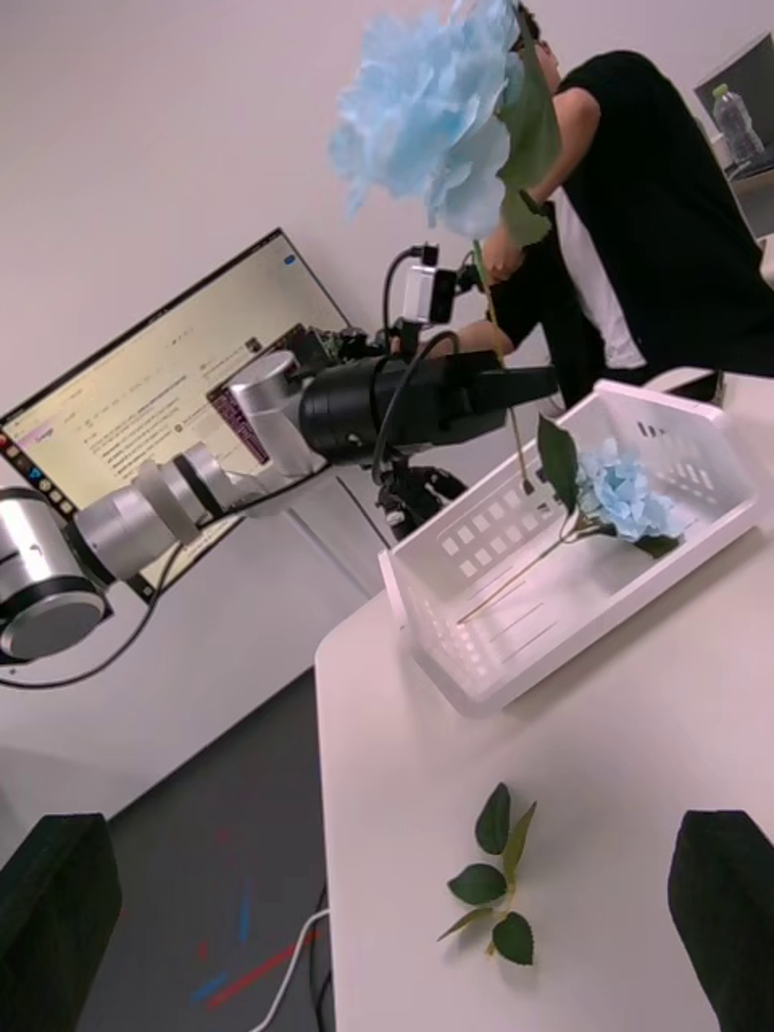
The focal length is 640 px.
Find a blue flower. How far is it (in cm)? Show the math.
Position in the image: (605, 486)
Endpoints: (595, 523), (647, 480)
Span in the image = √((647 - 595)² + (523 - 480)²) = 67 px
True span ≈ 7.0 cm
Depth = focal length × true span / span in the image = 640 × 7.0 / 67 = 66.9 cm
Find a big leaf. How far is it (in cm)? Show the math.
Position in the image: (476, 882)
Endpoints: (462, 899), (498, 871)
Span in the image = √((498 - 462)² + (899 - 871)²) = 46 px
True span ≈ 3.7 cm
Depth = focal length × true span / span in the image = 640 × 3.7 / 46 = 51.5 cm
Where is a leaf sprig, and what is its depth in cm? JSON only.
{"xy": [511, 937], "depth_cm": 43.6}
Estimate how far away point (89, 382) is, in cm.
182.9
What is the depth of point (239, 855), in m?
2.071
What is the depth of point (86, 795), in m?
2.761
